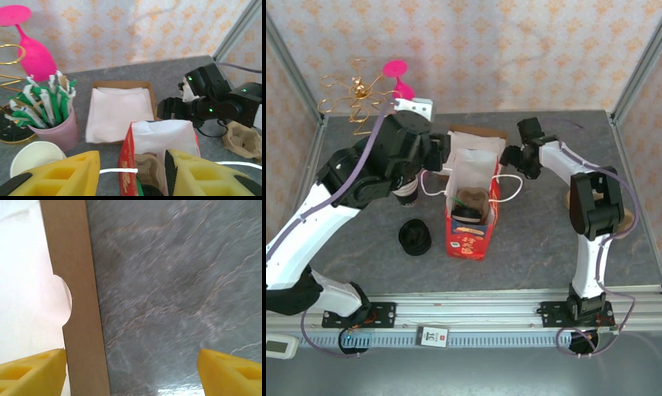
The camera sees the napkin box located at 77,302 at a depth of 5 inches.
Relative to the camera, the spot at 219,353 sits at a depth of 3 inches.
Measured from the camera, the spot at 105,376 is 6 inches away.
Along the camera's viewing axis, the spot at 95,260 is 6 inches out.
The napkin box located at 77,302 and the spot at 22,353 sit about 3 inches from each other.
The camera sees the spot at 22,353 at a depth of 5 inches.
